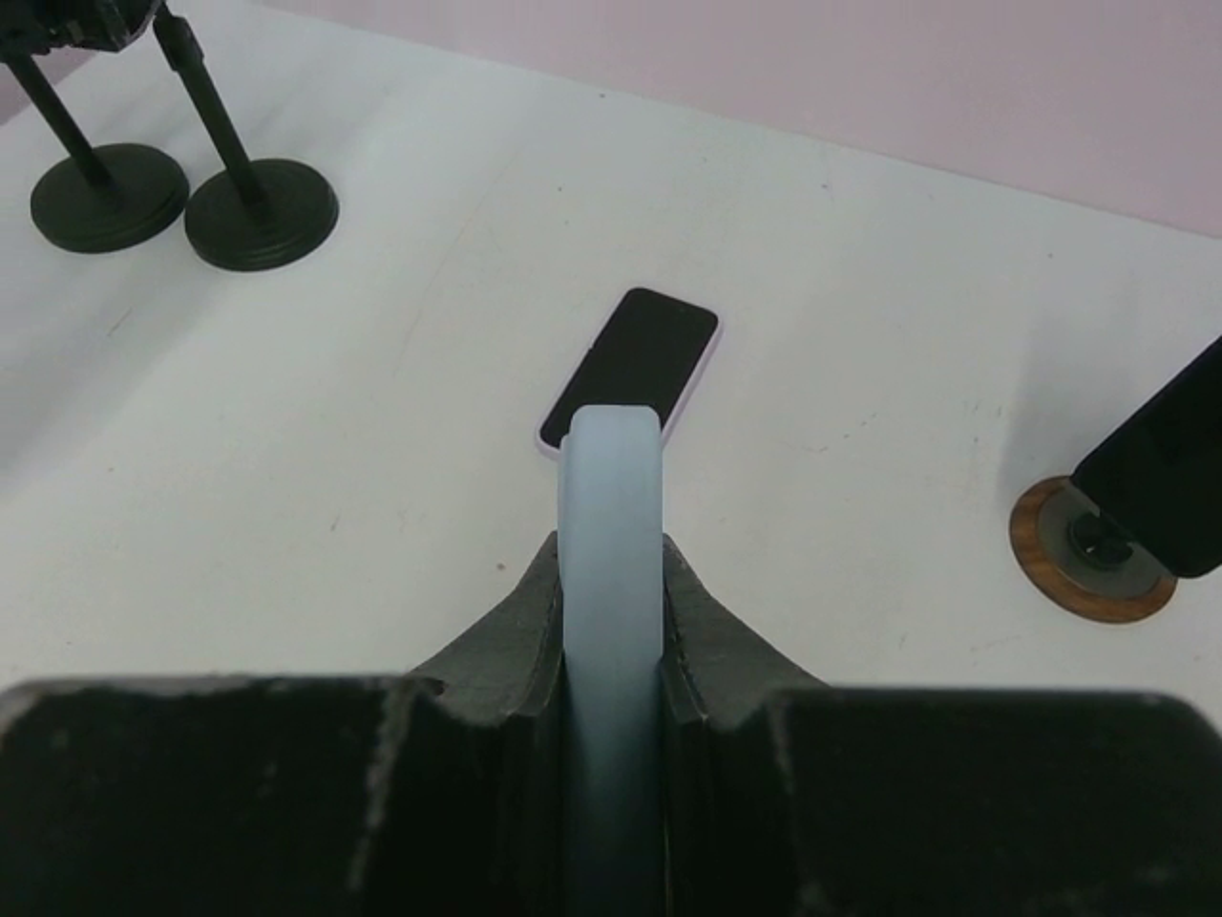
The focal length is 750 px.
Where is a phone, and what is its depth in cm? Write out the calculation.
Location: (646, 358)
Edges: (586, 355), (678, 412)
Apparent span = √((678 - 586)² + (412 - 355)²) = 108 px
True span ≈ 7.4 cm
Distance from the camera = focal length · true span / apparent span = 750 · 7.4 / 108 = 51.4 cm
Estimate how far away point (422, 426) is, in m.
0.476
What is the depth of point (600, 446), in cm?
9.9
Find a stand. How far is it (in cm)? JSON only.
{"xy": [256, 218], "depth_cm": 55.1}
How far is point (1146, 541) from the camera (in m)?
0.364
